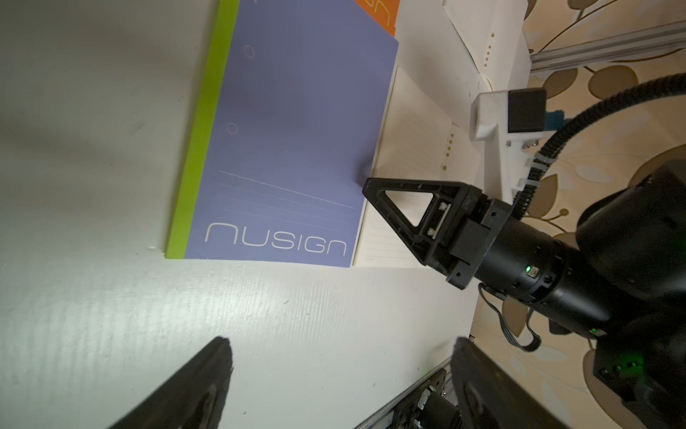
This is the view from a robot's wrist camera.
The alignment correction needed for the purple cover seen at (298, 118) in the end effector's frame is 3 centimeters left and 7 centimeters up.
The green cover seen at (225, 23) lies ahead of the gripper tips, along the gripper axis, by 12 centimeters.
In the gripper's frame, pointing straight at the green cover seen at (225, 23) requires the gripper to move up.
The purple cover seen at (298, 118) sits 16 centimeters from the gripper's fingertips.
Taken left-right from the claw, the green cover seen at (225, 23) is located 7 centimeters left.
